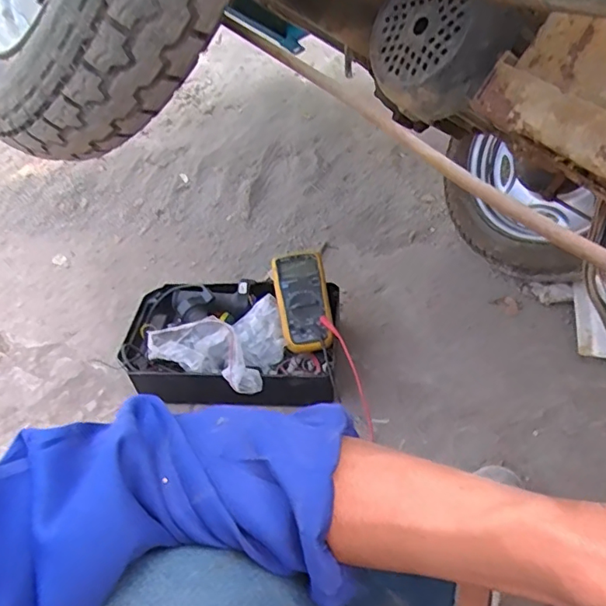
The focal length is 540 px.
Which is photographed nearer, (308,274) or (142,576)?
(142,576)

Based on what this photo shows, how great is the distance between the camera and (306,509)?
0.23 metres

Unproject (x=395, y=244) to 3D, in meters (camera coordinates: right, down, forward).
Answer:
(0.201, -0.128, 1.182)

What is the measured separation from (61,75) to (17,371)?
2.719 feet

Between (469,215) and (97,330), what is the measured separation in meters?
0.77

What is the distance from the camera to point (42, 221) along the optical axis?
4.376 ft

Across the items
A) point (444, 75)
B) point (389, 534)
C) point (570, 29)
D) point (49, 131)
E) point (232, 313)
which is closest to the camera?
point (389, 534)

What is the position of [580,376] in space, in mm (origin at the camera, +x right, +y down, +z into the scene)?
(448, 118, 871)

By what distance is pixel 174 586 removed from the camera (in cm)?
23.3

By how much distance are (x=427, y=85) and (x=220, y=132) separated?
3.733 ft

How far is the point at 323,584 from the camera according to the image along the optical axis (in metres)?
0.25

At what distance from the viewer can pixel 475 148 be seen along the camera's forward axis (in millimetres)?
1110

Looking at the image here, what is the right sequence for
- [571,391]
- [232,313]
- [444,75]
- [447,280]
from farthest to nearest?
[447,280]
[232,313]
[571,391]
[444,75]

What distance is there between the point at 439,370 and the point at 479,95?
61.9 cm

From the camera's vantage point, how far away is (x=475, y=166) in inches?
44.19

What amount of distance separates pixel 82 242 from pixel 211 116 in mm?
594

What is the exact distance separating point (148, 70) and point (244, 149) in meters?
1.18

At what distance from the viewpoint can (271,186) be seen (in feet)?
4.47

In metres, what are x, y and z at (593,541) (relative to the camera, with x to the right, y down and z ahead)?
(0.105, 0.086, 0.196)

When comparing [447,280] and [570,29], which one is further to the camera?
[447,280]

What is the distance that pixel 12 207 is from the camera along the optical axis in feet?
4.49

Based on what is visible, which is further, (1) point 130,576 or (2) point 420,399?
(2) point 420,399

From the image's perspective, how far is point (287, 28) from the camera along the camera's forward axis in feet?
5.40
